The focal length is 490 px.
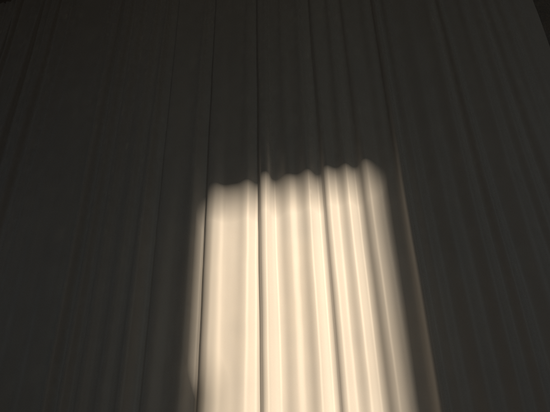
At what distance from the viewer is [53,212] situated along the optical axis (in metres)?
5.67

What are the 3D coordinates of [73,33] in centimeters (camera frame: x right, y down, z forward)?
(-288, -244, 738)

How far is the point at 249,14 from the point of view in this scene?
6.59 metres

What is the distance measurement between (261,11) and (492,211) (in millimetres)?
3876

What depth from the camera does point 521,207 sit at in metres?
4.31

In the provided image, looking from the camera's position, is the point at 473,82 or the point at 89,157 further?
the point at 89,157

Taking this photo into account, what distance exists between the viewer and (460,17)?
5658mm

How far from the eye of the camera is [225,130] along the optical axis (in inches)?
223

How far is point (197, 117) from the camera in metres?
5.83

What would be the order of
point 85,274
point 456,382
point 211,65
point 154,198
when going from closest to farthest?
1. point 456,382
2. point 85,274
3. point 154,198
4. point 211,65

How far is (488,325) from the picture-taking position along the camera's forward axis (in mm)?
3861

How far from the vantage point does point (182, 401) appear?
4107 millimetres

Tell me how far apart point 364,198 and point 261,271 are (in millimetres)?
1213

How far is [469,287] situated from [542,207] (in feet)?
3.19

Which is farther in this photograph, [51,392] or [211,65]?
[211,65]

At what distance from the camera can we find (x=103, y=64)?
22.5 feet

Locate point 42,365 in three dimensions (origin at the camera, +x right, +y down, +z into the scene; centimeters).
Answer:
(-229, 157, 467)

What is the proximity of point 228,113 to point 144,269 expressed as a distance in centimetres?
205

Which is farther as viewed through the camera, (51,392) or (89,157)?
(89,157)

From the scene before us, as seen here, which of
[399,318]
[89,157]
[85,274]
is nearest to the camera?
[399,318]

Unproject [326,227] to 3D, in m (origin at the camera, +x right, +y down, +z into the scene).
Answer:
(0.49, 0.21, 4.72)

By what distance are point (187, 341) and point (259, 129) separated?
2406 mm

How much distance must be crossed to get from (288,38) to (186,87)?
136 centimetres
